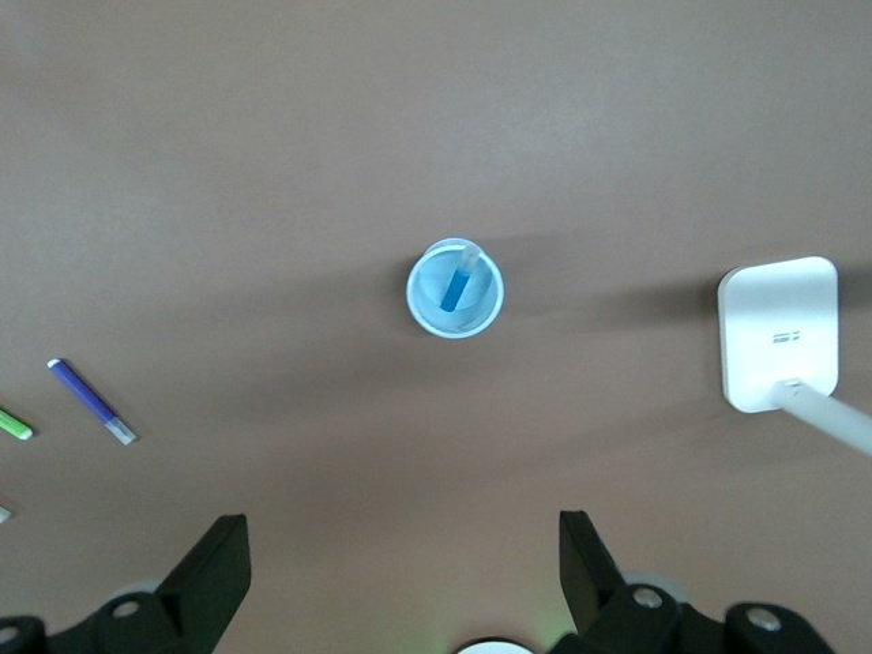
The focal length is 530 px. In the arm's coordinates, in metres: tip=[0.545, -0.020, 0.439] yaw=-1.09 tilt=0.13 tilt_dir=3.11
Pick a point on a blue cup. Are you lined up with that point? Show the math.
Blue cup: at (480, 312)
Going straight down, the gripper lands at: (450, 294)
Error right in the image ≈ 0.032 m
Error up in the image ≈ -0.013 m
Image right, in the arm's axes = (cos(yaw), sin(yaw)) = (cos(-1.09), sin(-1.09)) = (0.462, -0.887)
Image up, in the arm's axes = (-sin(yaw), cos(yaw)) = (0.887, 0.462)
Move = error right × image right + error up × image up = 0.032 × (0.462, -0.887) + (-0.013) × (0.887, 0.462) = (0.003, -0.034) m
Target = tip + move = (0.545, -0.020) + (0.003, -0.034) = (0.548, -0.054) m
Length of the move = √(0.003² + (-0.034)²) = 0.034 m
Lined up (within 0.02 m)? 0.034 ≥ 0.02, so no
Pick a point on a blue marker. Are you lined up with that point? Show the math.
Blue marker: at (455, 282)
Going straight down, the gripper lands at: (450, 294)
Error right in the image ≈ 0.006 m
Error up in the image ≈ 0.014 m
Image right, in the arm's axes = (cos(yaw), sin(yaw)) = (cos(-1.09), sin(-1.09)) = (0.462, -0.887)
Image up, in the arm's axes = (-sin(yaw), cos(yaw)) = (0.887, 0.462)
Move = error right × image right + error up × image up = 0.006 × (0.462, -0.887) + 0.014 × (0.887, 0.462) = (0.015, 0.001) m
Target = tip + move = (0.545, -0.020) + (0.015, 0.001) = (0.560, -0.019) m
Length of the move = √(0.015² + 0.001²) = 0.015 m
Lined up (within 0.02 m)? 0.015 < 0.02, so yes
